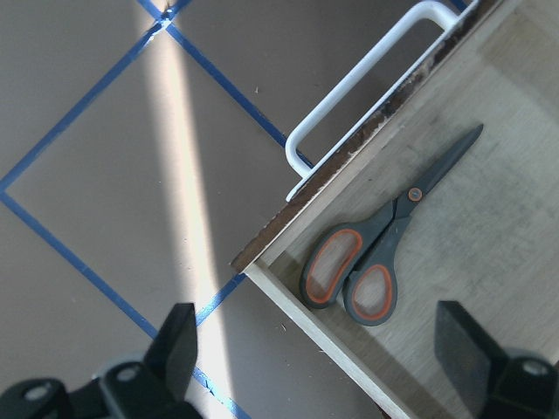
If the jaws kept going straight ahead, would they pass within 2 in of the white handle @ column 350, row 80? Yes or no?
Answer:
no
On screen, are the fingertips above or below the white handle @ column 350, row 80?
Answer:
below
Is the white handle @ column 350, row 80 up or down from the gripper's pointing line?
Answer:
up
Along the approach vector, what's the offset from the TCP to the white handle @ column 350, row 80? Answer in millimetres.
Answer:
155
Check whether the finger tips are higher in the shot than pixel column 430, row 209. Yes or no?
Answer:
no
